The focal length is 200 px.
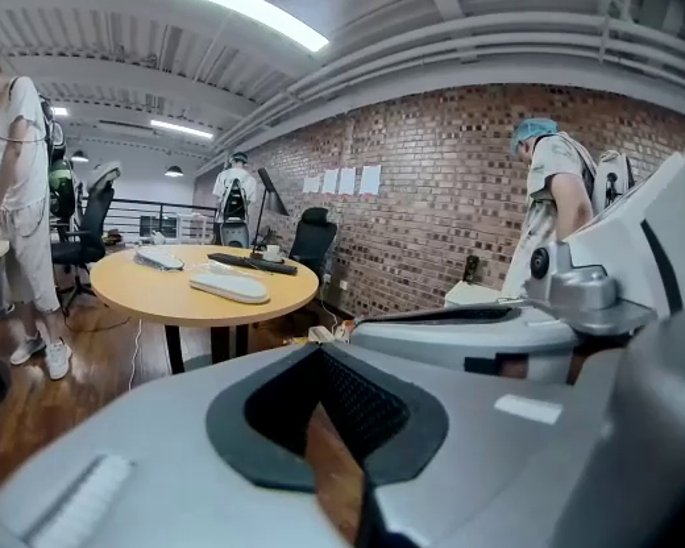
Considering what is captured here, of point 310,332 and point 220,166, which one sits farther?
point 220,166

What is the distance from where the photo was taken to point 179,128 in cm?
219.5

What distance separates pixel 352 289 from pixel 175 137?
17.637 feet

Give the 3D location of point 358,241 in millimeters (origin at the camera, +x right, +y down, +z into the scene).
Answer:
(173, -331, 2027)

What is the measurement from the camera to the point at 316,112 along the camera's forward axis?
2.194 metres

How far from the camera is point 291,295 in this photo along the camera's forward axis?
26.85 inches

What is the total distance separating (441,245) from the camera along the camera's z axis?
153.8 cm

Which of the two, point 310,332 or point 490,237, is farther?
point 310,332

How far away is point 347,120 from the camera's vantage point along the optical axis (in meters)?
1.927

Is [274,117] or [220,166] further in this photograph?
[220,166]

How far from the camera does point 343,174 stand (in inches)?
80.96

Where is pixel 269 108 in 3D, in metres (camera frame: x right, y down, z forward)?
(-1.044, -2.472, 2.228)

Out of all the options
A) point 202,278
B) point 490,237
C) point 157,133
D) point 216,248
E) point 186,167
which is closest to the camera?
point 202,278

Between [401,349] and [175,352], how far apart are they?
4.220 feet

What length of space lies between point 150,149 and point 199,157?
1305 millimetres

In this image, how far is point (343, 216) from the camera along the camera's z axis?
2.119m

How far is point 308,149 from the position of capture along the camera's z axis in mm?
2352

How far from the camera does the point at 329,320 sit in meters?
2.120

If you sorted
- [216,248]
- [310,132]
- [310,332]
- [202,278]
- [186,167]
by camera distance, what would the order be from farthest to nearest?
[186,167]
[310,132]
[310,332]
[216,248]
[202,278]

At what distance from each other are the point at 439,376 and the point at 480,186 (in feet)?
5.654

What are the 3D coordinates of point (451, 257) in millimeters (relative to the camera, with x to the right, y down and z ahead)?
(868, -115, 1505)

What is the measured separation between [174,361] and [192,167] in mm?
5383

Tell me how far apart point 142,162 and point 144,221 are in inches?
59.35
